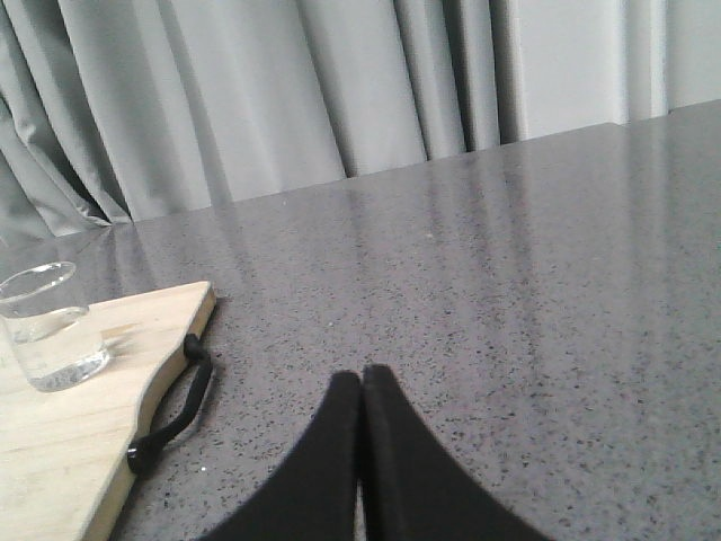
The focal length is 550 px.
### Which object, the spot at column 421, row 268 or the spot at column 21, row 315, has more distance to the camera?
spot at column 421, row 268

### Which is nearer to the camera, would you say: the spot at column 561, row 136 or the spot at column 0, row 363?
spot at column 0, row 363

### Where along the depth axis is the spot at column 412, row 357, counting from the camera? Report lengths in centimeters.
30.4

